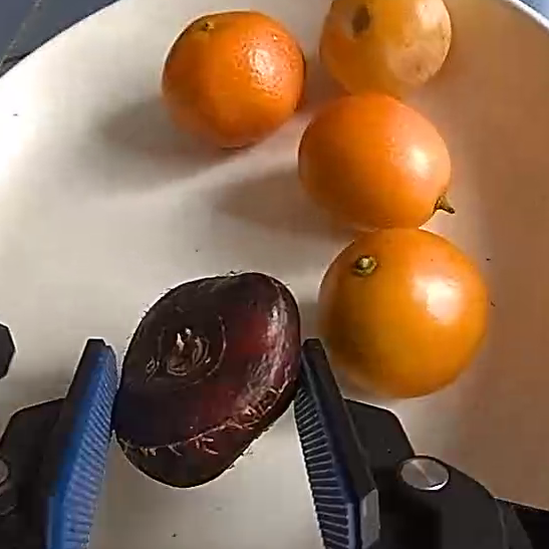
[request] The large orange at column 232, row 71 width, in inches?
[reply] 1.7 inches.
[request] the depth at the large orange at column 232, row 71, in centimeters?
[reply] 18.2 centimeters.
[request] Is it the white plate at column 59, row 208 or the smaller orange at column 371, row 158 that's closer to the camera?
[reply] The smaller orange.
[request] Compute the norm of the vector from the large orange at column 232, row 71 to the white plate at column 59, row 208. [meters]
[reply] 0.091 meters.
